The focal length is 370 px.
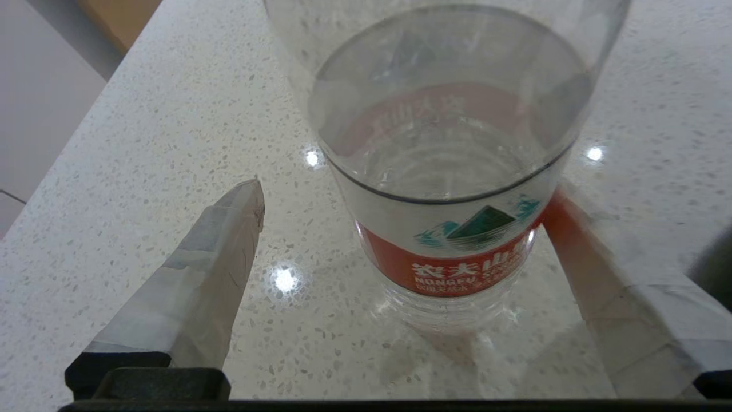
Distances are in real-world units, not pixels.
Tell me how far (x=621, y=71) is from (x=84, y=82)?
1.55m

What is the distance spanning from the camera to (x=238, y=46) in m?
0.33

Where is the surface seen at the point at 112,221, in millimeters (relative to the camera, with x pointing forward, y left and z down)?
(247, 169, 5)

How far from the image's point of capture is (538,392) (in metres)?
0.16

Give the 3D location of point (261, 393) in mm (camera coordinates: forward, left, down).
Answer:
(174, 49, 85)

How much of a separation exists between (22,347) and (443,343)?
0.23 metres

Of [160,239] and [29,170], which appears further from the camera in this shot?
[29,170]

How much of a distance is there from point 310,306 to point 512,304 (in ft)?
0.33

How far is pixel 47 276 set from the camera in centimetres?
23.2

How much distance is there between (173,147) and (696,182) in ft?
1.07

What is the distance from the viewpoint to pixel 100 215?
0.825ft

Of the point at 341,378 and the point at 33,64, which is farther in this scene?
the point at 33,64

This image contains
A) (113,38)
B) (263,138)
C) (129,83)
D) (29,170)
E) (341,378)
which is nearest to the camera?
(341,378)

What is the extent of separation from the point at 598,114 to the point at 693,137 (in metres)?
0.05

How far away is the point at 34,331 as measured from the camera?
0.21m

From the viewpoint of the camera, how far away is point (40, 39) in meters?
1.12

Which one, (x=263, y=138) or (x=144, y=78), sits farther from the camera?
(x=144, y=78)

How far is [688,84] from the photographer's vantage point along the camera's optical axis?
0.22 meters

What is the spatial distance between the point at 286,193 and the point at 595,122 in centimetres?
19.1

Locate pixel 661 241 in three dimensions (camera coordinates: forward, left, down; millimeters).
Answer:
(177, -142, 14)

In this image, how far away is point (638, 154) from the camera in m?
0.20

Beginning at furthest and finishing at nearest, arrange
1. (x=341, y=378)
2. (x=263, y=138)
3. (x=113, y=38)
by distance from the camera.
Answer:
1. (x=113, y=38)
2. (x=263, y=138)
3. (x=341, y=378)

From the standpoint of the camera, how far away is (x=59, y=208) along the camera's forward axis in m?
0.26
